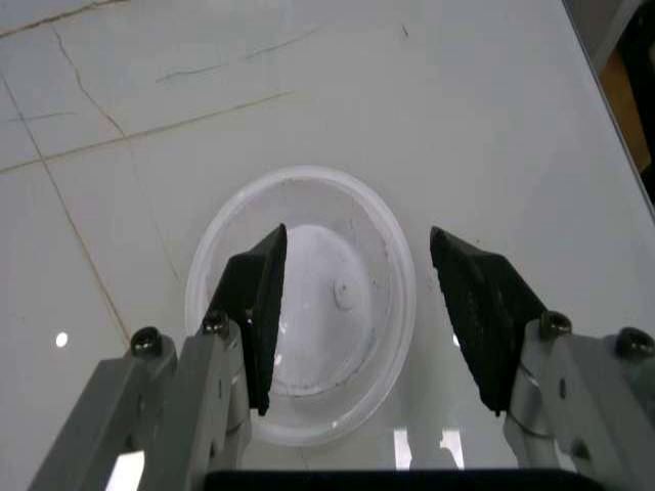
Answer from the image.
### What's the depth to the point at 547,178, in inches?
7 in

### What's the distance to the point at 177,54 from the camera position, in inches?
9 in

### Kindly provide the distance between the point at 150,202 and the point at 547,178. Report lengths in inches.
9 in

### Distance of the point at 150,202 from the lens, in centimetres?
19 cm

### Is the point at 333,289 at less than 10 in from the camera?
yes

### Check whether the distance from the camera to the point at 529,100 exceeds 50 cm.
no

